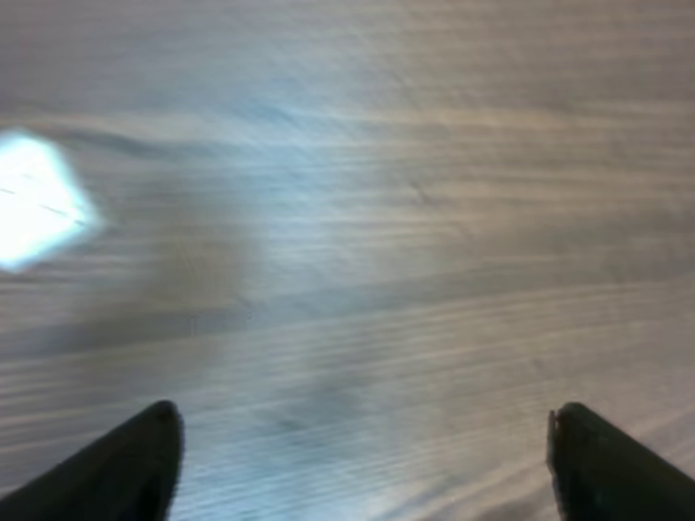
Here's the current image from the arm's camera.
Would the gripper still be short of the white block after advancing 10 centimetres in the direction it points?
No.
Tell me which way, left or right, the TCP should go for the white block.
Left.
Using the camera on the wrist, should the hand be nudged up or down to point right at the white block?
Up.
